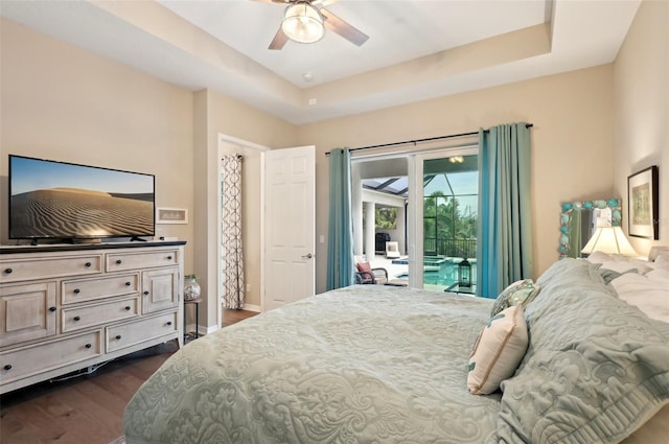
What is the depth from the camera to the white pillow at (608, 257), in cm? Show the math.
Opposite edges: (587, 257), (627, 257)
True size across the view: about 25.7 cm
Apparent size = 627 - 587 = 40 px
Focal length: about 330 px
Distance = focal length * true size / apparent size = 330 * 25.7 / 40 = 212.0 cm
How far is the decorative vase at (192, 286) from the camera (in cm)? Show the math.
Opposite edges: (191, 274), (192, 300)
True size across the view: about 27.4 cm
Apparent size = sqrt((192 - 191)^2 + (300 - 274)^2) = 26 px
Distance = focal length * true size / apparent size = 330 * 27.4 / 26 = 347.8 cm
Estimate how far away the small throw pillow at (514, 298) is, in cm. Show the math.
Opposite edges: (491, 317), (532, 280)
True size across the view: about 27.0 cm
Apparent size = sqrt((532 - 491)^2 + (317 - 280)^2) = 55 px
Distance = focal length * true size / apparent size = 330 * 27.0 / 55 = 162.0 cm
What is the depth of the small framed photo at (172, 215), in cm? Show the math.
Opposite edges: (156, 216), (188, 216)
True size across the view: about 34.8 cm
Apparent size = 188 - 156 = 32 px
Distance = focal length * true size / apparent size = 330 * 34.8 / 32 = 358.9 cm
